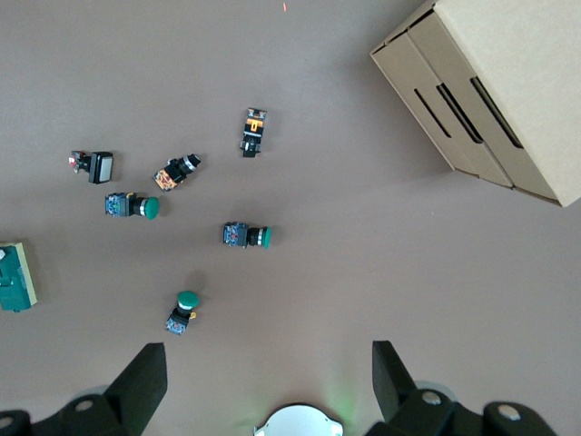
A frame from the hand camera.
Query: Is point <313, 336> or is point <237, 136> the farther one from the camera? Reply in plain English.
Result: Measured from the camera, the farther of point <313, 336> and point <237, 136> is point <313, 336>.
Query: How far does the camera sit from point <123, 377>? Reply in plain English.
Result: Point <123, 377> appears at a camera distance of 11.9 cm.
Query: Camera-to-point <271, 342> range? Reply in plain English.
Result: In camera coordinates, point <271, 342> has a depth of 69.1 cm.
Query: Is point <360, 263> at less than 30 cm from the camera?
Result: No.
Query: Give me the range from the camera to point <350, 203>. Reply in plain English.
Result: From where the picture was taken, point <350, 203> is about 61.4 cm away.
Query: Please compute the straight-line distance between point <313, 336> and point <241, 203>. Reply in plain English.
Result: The segment joining point <313, 336> and point <241, 203> has a length of 30.0 cm.
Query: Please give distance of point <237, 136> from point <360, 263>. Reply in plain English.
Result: As the crow flies, point <237, 136> to point <360, 263> is 31.4 cm.
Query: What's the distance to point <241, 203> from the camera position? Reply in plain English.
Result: The camera depth at point <241, 203> is 60.9 cm.
